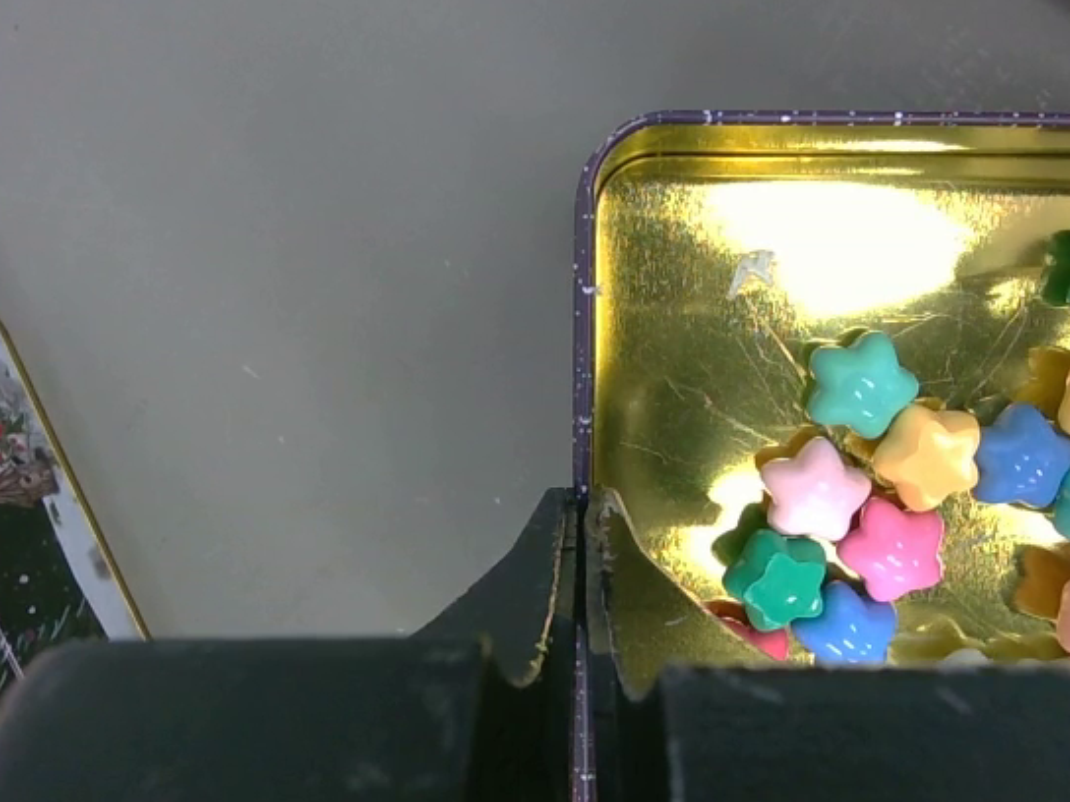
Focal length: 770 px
**Width of the candy seen at 925,460 please. Give it in cm. Format: JSON**
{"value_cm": 2}

**For the dark printed lid seen at 18,506 and the open gold tin seen at 726,333, whose distance to the camera is larger? Format: JSON**
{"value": "dark printed lid"}

**Distance, the open gold tin seen at 726,333 to the candy seen at 925,460? Give it in cm. Format: JSON**
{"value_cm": 5}

